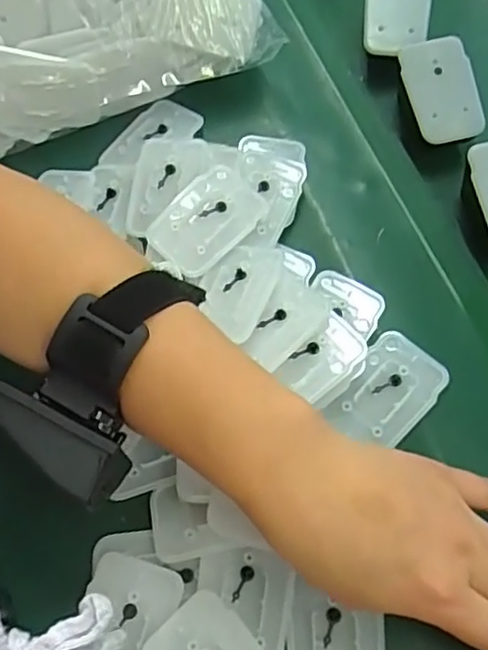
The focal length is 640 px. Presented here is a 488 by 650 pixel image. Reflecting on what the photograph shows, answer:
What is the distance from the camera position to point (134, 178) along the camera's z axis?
39.5cm

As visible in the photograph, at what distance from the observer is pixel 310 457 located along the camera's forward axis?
10.43 inches

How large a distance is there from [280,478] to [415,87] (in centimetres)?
26.7

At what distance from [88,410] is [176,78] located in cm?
24.0

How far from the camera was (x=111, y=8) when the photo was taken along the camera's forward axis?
39.9 centimetres

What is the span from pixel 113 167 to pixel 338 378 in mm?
202

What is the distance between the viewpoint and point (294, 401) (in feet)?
0.89

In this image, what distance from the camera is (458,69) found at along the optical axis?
0.39 metres

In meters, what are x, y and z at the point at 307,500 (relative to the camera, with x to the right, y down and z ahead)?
(0.026, 0.071, 0.261)

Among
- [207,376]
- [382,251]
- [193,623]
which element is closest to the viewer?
[207,376]

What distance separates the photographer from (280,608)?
0.31m

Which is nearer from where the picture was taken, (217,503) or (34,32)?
(217,503)

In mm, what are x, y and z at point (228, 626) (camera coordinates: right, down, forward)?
(-7, 139, 300)

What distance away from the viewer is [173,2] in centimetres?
39.3

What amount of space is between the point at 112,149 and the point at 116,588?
269 mm

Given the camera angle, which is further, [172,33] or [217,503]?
[172,33]

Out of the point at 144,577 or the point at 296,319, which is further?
the point at 296,319

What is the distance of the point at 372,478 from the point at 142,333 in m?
0.11

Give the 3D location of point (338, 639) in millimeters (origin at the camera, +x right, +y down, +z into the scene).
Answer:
(45, 147, 305)

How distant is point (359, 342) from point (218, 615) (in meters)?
0.15

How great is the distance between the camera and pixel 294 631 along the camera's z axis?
306 mm

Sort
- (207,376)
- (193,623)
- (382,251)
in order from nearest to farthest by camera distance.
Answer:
(207,376) → (193,623) → (382,251)

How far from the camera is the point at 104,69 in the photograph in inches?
15.80
